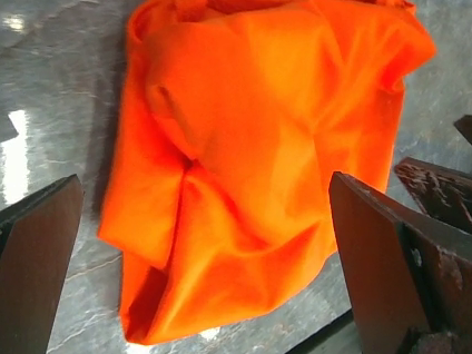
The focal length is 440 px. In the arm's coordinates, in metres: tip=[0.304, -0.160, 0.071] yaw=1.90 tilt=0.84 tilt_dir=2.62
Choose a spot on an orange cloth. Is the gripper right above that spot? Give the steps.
Orange cloth: at (258, 95)
Spot straight below the gripper: (130, 144)
Gap right in the picture ≈ 0.047 m
Gap up in the picture ≈ 0.019 m
Picture right, in the arm's axes = (cos(yaw), sin(yaw)) = (cos(1.90), sin(1.90)) = (-0.323, 0.946)
Picture up, in the arm's axes = (-sin(yaw), cos(yaw)) = (-0.946, -0.323)
Move = gap right · picture right + gap up · picture up = 0.047 · (-0.323, 0.946) + 0.019 · (-0.946, -0.323) = (-0.033, 0.038) m
New position = tip + move = (0.304, -0.160) + (-0.033, 0.038) = (0.271, -0.122) m
Distance to move = √((-0.033)² + 0.038²) = 0.050 m
Lined up (within 0.02 m)? 0.050 ≥ 0.02, so no
